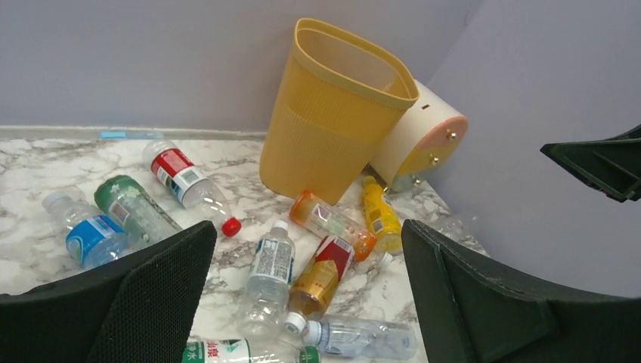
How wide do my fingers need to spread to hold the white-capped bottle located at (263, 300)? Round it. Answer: 6 centimetres or so.
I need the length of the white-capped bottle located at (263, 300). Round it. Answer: That's around 19 centimetres.
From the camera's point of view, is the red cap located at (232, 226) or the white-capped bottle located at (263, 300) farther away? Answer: Probably the red cap.
